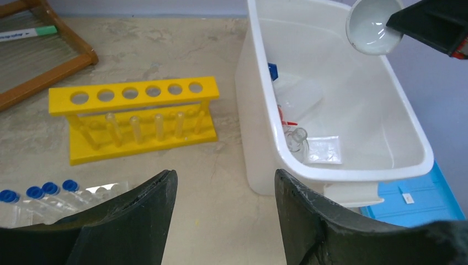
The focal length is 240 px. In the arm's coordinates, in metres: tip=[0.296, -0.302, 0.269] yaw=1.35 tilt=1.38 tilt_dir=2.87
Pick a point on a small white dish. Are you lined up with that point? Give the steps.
Small white dish: at (372, 38)
Going straight down, the gripper lands at: (189, 232)
Offset right in the image ≈ 0.160 m
Offset up in the image ≈ 0.169 m
Image right, in the arm's axes = (cos(yaw), sin(yaw)) = (cos(1.35), sin(1.35)) = (0.219, 0.976)
Image up, in the arm's axes = (-sin(yaw), cos(yaw)) = (-0.976, 0.219)
Move = offset right × image right + offset up × image up = 0.160 × (0.219, 0.976) + 0.169 × (-0.976, 0.219) = (-0.130, 0.193) m
Target = tip + move = (0.296, -0.302) + (-0.130, 0.193) = (0.166, -0.109) m
Distance to move = √((-0.130)² + 0.193²) = 0.233 m
Lined up (within 0.02 m)? 0.233 ≥ 0.02, so no
